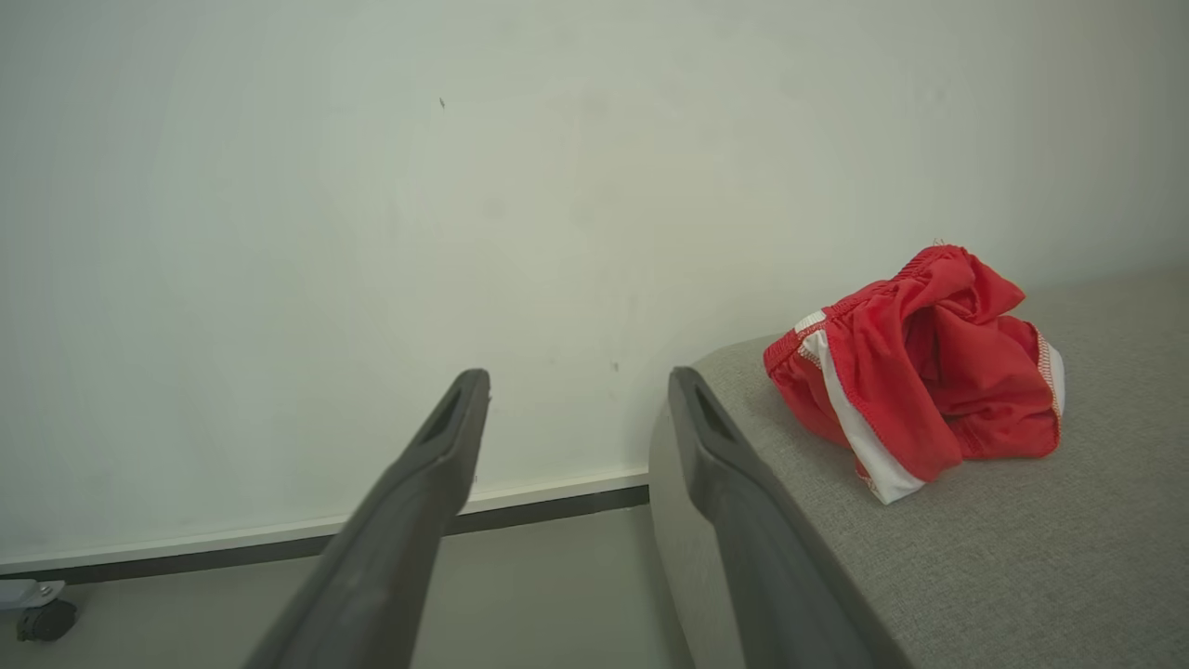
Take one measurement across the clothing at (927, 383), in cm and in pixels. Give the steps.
Physical size ≈ 15.0 cm
Edges: (830, 440), (1031, 325)
Size in pixels = √((1031 − 830)² + (440 − 325)²) = 232 px
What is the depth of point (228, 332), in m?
0.527
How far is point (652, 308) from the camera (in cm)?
57.0
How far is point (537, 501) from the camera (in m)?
0.673
